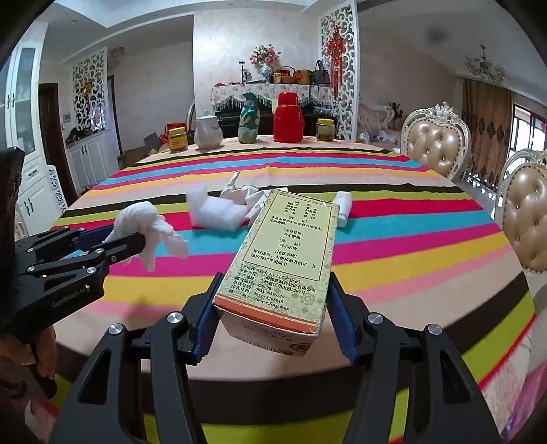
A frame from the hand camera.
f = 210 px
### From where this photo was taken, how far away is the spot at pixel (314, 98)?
roughly 238.4 centimetres

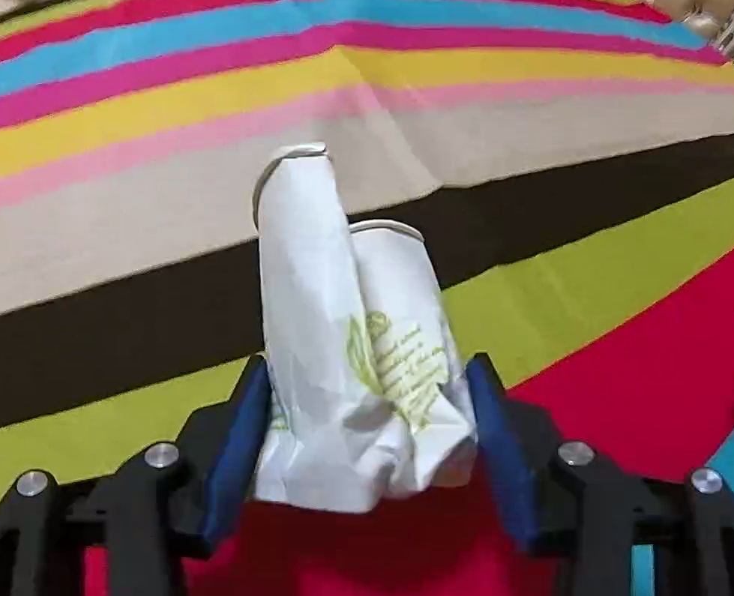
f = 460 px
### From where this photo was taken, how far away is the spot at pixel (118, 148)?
roughly 18.5 centimetres

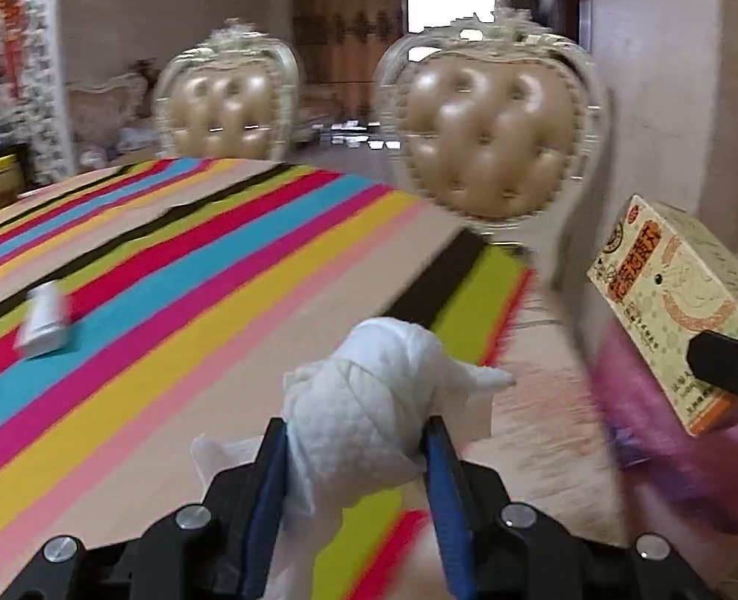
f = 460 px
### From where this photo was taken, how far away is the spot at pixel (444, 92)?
roughly 95.1 centimetres

